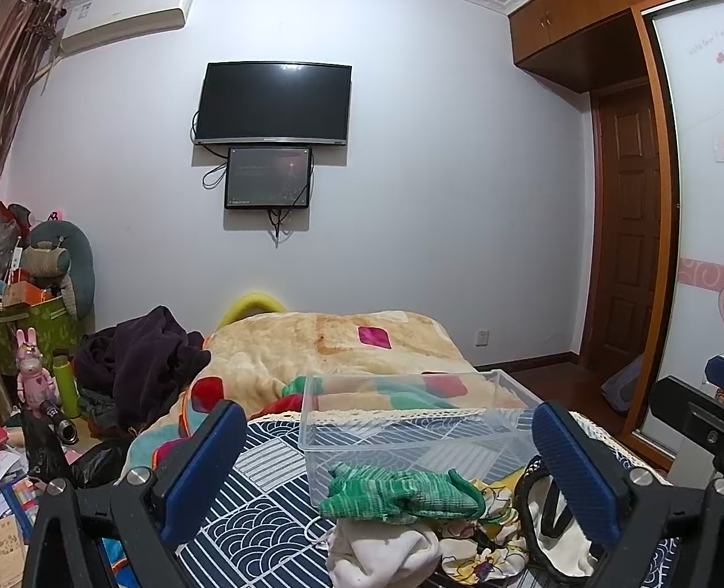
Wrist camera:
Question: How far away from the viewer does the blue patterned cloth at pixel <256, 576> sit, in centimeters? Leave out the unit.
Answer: 18.1

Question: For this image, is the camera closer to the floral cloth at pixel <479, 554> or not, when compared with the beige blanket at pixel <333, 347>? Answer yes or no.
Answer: Yes

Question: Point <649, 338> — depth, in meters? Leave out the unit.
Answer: 1.012

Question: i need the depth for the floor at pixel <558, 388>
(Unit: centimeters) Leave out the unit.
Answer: 179.4

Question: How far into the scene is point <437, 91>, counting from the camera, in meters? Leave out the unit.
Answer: 1.632

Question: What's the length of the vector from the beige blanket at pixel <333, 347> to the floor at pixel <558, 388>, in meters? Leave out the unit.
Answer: 1.637

